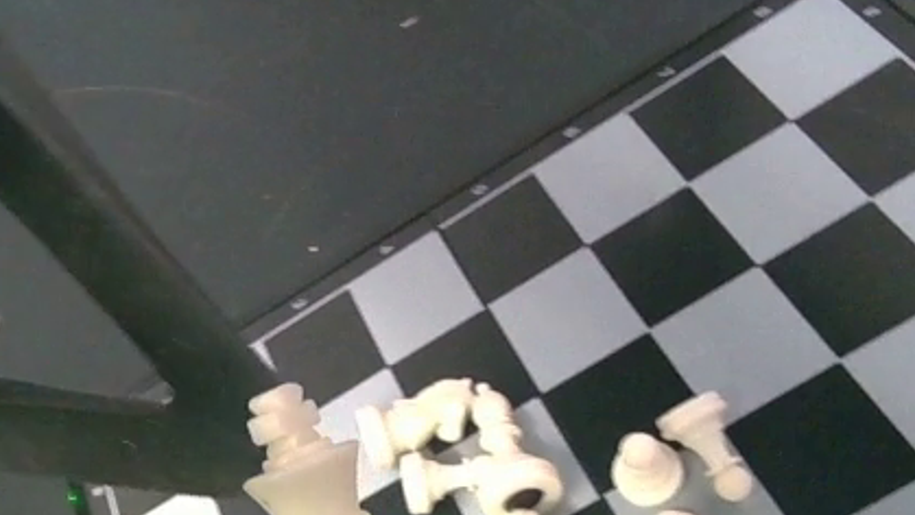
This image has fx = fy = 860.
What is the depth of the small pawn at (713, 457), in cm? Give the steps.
Actual span ≈ 2.5 cm
Endpoints: (685, 402), (735, 501)
Span in pixels = sqrt((735 - 685)^2 + (501 - 402)^2) = 111 px
Distance = focal length * actual span / span in pixels = 860 * 2.5 / 111 = 19.4 cm
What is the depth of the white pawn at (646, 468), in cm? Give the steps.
Actual span ≈ 1.6 cm
Endpoints: (621, 494), (669, 446)
Span in pixels = sqrt((669 - 621)^2 + (494 - 446)^2) = 68 px
Distance = focal length * actual span / span in pixels = 860 * 1.6 / 68 = 20.2 cm
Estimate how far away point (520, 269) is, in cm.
24.0
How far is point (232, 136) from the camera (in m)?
0.33
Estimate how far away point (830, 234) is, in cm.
21.1
